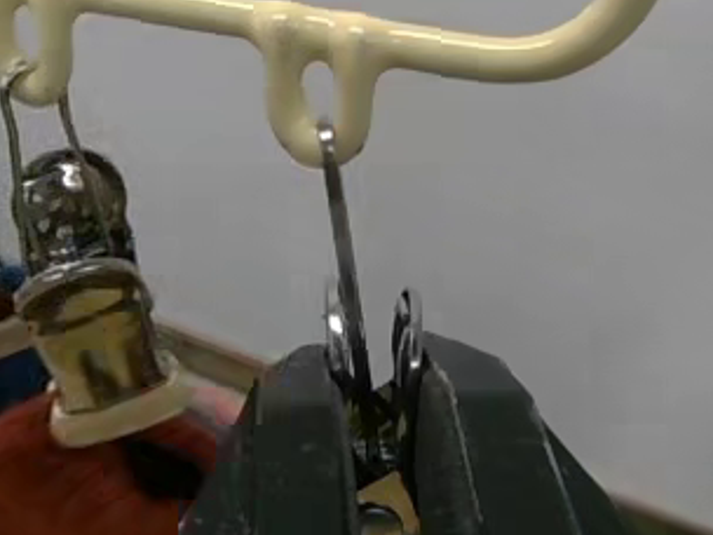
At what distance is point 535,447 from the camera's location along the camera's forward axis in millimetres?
78

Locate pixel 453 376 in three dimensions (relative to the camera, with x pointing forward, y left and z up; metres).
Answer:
(0.089, -0.009, -0.011)

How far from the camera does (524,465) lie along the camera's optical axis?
0.08 metres

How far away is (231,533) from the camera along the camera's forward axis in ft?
0.23

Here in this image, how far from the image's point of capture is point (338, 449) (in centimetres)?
7.7

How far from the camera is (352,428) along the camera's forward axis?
0.320 feet

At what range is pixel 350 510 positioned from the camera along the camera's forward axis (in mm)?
71

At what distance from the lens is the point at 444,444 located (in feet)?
0.26

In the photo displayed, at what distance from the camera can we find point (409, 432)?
9.5cm

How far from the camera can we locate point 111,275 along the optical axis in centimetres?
12.8
